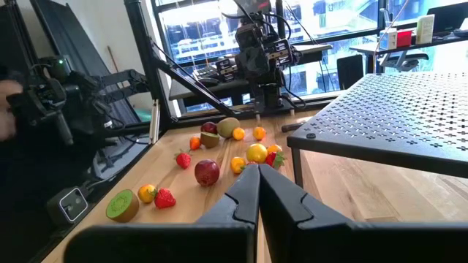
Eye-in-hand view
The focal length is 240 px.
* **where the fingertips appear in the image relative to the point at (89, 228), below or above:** above
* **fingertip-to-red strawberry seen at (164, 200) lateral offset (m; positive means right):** -0.14
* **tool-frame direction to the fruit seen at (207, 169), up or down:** down
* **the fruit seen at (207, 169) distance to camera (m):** 0.43
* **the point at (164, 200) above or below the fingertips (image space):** below
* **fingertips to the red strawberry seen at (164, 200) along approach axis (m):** 0.23
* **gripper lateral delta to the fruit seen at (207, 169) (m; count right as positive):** -0.07
